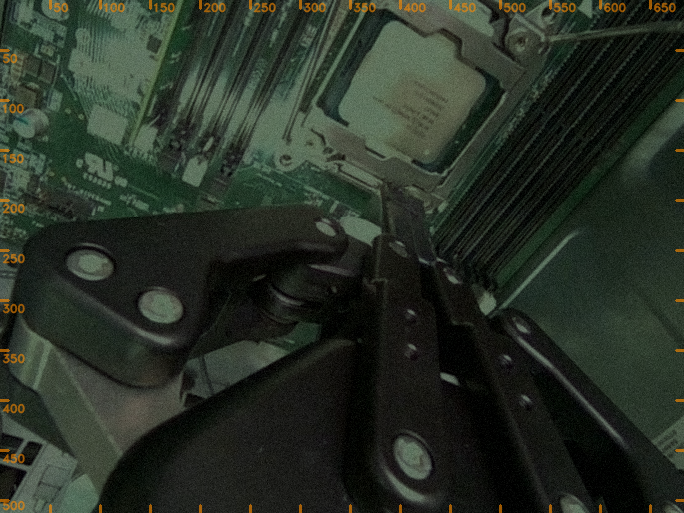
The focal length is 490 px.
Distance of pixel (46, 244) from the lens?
About 71 millimeters.
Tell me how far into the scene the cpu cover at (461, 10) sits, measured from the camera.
About 160 millimeters.
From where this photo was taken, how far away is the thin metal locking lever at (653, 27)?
About 127 millimeters.
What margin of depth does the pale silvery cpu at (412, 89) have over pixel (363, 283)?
About 64 millimeters.
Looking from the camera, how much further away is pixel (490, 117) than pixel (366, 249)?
About 56 millimeters.
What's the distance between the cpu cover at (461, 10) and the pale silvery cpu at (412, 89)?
About 30 millimeters.
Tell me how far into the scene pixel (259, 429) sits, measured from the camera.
About 65 millimeters.
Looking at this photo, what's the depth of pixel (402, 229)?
About 139 millimeters.
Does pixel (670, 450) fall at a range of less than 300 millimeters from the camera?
Yes.
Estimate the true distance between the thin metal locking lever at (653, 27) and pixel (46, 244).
About 150 millimeters.
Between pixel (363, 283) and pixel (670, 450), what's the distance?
About 103 millimeters.
